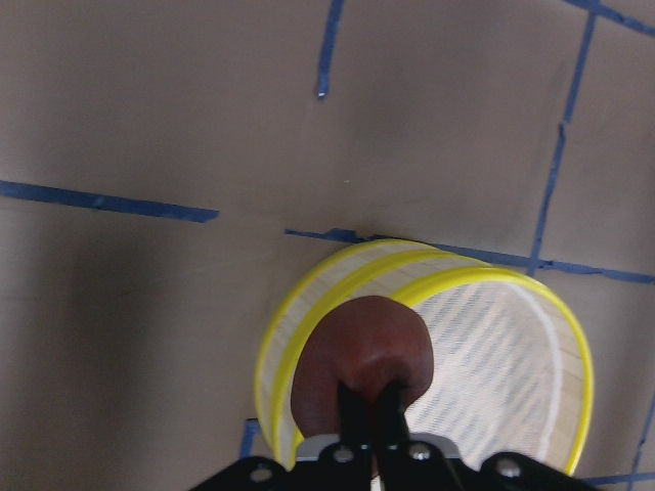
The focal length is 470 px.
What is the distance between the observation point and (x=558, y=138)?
0.425 metres

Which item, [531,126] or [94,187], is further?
[531,126]

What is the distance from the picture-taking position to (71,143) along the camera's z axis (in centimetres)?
31.1

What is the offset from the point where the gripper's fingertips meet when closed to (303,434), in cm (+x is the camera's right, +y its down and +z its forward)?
(-2.2, 0.7, 0.4)

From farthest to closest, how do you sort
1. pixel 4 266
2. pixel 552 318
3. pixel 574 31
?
pixel 574 31 → pixel 552 318 → pixel 4 266

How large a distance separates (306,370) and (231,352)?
8.59 inches

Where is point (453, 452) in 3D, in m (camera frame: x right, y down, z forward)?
(0.031, 0.052, 0.120)

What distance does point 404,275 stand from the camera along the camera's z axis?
1.062ft

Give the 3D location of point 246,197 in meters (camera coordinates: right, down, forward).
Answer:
(-0.062, -0.037, 0.351)

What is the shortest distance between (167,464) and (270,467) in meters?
0.309

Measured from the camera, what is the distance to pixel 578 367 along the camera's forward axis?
1.188ft

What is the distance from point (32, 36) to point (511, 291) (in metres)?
0.354

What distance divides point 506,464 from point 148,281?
0.954ft

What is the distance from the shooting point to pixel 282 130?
13.80 inches

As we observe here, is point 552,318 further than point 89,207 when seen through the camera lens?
Yes

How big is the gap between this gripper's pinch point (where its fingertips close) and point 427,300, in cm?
16.6

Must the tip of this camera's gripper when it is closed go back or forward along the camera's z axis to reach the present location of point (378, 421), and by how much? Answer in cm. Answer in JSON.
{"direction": "back", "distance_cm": 2.5}

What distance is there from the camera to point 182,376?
36.1cm

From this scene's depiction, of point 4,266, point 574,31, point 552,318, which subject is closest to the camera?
point 4,266

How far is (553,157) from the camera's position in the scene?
16.80 inches

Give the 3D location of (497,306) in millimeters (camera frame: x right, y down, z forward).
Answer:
(118, 41, 333)

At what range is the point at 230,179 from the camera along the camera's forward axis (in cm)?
34.6

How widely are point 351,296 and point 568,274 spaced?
0.247 m

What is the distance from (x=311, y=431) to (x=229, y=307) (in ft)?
0.705

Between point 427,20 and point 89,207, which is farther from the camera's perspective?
point 427,20

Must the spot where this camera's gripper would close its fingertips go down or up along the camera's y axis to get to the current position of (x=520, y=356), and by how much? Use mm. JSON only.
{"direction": "down", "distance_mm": 22}

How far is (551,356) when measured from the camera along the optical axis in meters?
0.354
